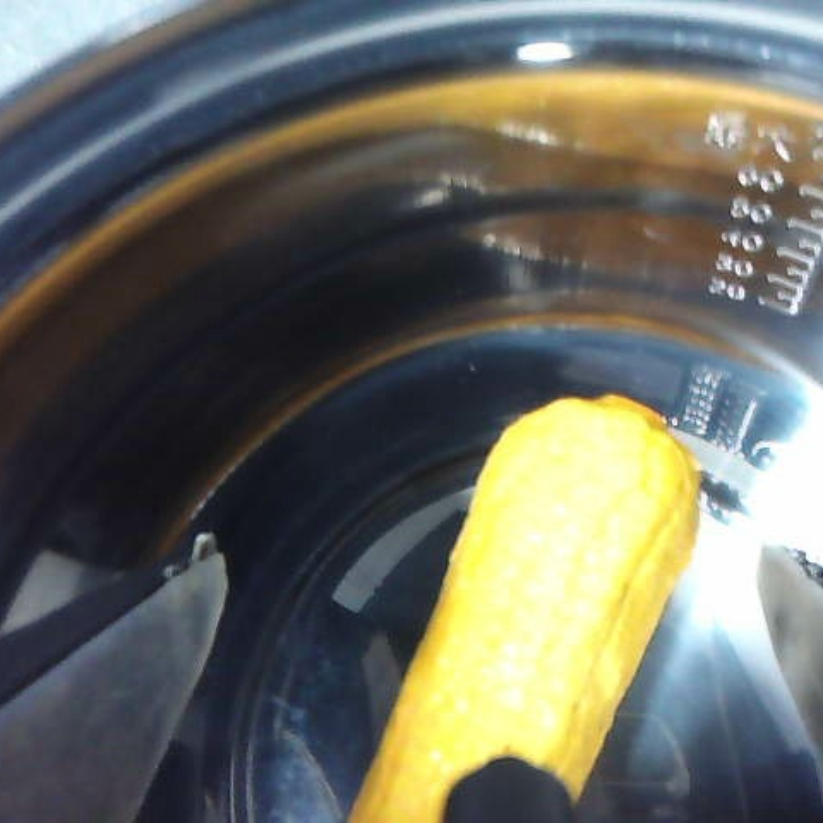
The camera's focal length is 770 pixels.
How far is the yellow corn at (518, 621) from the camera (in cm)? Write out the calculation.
True span ~ 3.5 cm
Opposite edges: (441, 592), (635, 666)
Apparent span = sqrt((635 - 441)**2 + (666 - 592)**2) = 208 px
Depth = focal length * true span / apparent span = 770 * 3.5 / 208 = 13.0 cm
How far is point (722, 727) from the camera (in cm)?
17.0
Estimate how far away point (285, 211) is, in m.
0.137
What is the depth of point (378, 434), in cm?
18.1
